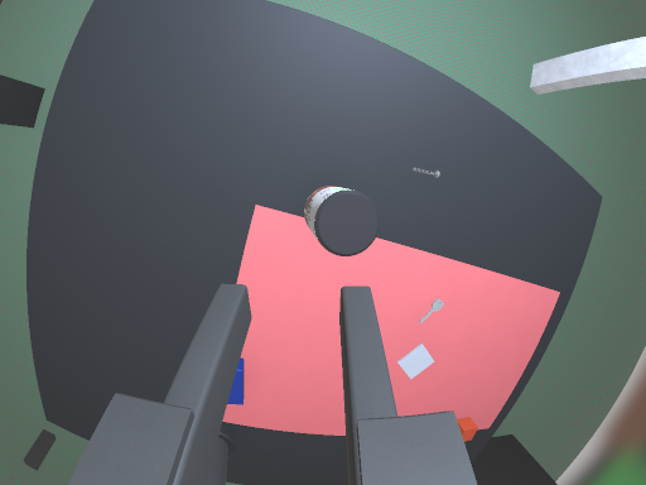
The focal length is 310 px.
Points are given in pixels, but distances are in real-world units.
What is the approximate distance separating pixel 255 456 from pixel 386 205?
22.04 inches

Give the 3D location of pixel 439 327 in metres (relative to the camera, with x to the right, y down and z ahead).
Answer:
(0.213, 0.155, 0.518)

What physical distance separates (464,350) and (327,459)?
0.376 metres

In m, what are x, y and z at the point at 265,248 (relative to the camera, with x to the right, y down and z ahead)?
(-0.082, 0.008, 0.432)

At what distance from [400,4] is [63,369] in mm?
1625

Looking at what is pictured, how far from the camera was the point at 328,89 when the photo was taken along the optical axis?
396mm

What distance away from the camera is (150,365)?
17.38 inches

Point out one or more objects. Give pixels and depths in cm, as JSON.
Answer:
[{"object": "can", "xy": [342, 220], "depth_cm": 32.8}, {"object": "key", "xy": [434, 307], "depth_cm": 50.2}, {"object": "block", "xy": [467, 428], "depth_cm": 56.2}, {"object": "tile", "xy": [415, 361], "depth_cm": 52.1}, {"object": "bolt", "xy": [428, 172], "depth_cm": 44.0}]

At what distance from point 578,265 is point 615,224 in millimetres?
1808

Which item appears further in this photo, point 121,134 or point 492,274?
point 492,274

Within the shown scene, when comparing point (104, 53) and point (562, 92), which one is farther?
point (562, 92)

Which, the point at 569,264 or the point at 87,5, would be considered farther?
the point at 87,5

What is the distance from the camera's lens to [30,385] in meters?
1.072

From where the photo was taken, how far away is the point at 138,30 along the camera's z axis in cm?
32.3

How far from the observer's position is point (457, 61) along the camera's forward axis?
110.0 centimetres

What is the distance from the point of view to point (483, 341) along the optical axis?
21.65 inches

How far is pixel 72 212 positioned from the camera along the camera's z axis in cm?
36.5

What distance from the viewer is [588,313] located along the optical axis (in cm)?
165.7
